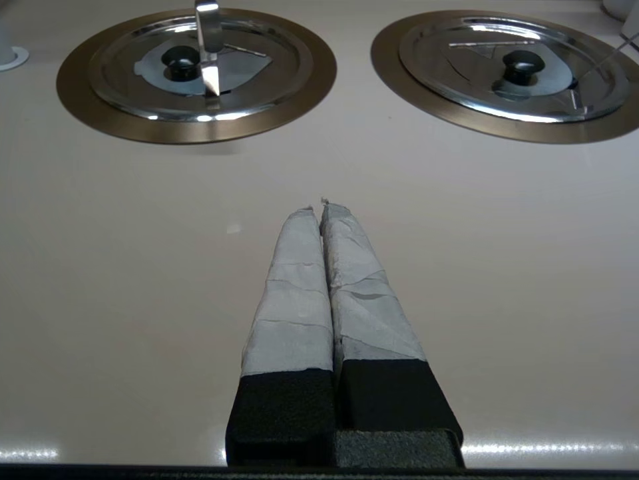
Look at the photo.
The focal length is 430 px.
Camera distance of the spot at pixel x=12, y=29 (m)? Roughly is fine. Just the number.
0.51
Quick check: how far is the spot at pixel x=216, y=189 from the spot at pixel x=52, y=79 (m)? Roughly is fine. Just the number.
0.26
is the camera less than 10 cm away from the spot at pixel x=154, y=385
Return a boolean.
false
